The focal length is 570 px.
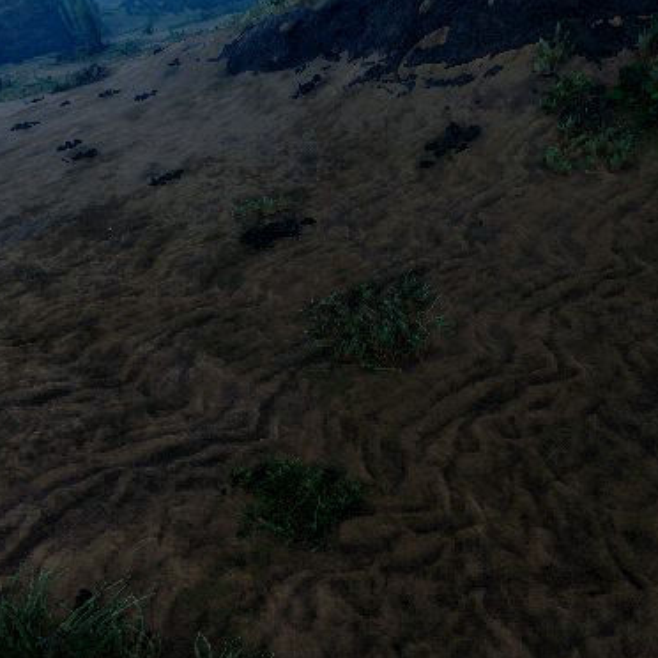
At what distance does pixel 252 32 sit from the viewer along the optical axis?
1659 cm

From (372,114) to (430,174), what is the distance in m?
2.77

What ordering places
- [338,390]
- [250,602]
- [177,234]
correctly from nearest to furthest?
[250,602]
[338,390]
[177,234]

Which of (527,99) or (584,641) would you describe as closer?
(584,641)

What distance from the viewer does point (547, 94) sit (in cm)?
712

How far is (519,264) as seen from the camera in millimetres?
4855

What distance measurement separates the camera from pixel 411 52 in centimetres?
1004

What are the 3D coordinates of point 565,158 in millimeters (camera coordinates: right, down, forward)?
(2453, -1723, 5912)

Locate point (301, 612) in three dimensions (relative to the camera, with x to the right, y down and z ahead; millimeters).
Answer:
(-111, 1161, 2190)

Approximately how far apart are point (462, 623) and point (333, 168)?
270 inches

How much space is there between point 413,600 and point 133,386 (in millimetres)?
2786

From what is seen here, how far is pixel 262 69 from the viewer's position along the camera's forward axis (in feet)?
50.3

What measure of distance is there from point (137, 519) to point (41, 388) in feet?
6.42

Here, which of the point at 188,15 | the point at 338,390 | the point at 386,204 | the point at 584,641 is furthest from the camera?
the point at 188,15

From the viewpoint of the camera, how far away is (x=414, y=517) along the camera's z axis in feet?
8.72

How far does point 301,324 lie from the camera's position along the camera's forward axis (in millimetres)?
4746

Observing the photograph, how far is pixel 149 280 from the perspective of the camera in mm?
6179

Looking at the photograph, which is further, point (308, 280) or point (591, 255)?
point (308, 280)

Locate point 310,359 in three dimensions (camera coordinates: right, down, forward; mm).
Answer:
(-122, 254, 4289)

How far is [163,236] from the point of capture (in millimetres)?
7288

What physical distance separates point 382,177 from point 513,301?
134 inches

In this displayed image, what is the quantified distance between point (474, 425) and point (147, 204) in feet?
22.0

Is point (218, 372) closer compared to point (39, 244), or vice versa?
point (218, 372)
